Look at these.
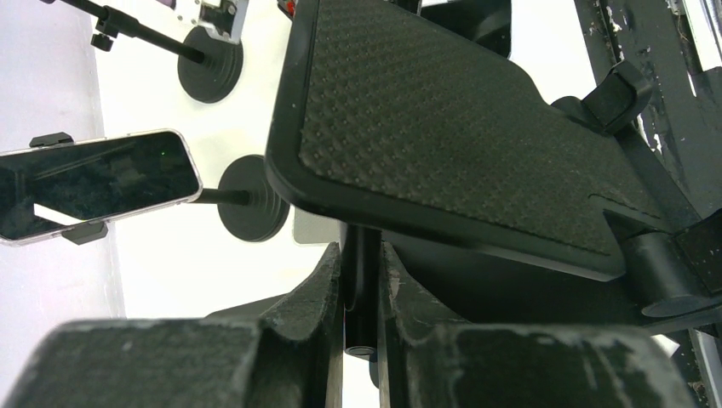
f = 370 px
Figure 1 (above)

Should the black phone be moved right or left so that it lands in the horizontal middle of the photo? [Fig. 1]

right

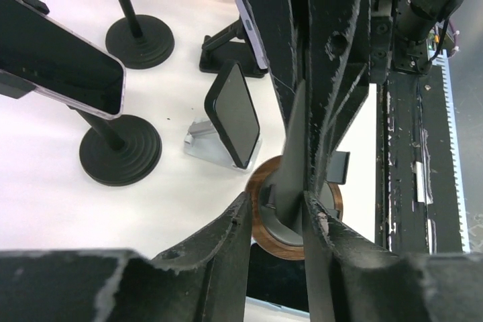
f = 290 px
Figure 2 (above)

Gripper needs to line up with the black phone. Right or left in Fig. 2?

left

